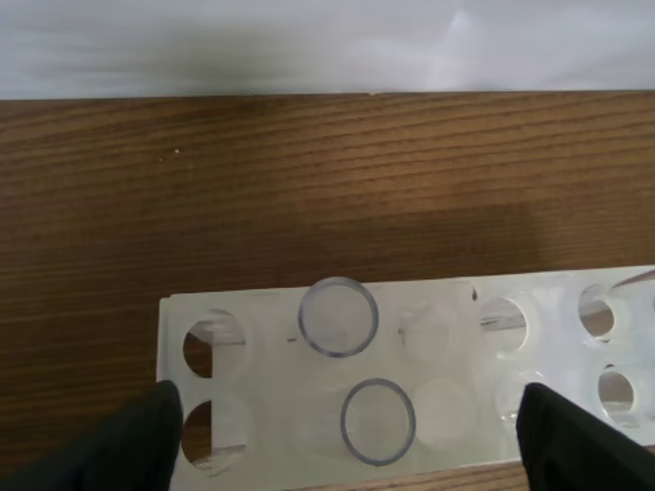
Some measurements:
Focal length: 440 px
Would you say the test tube at (339, 315) is less than 3.2 inches from the gripper's fingertips? Return a boolean. true
